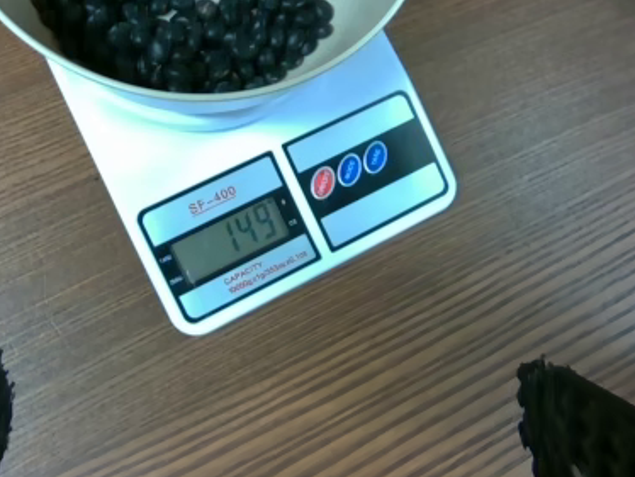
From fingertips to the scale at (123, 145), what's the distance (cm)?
approx. 17.7 cm
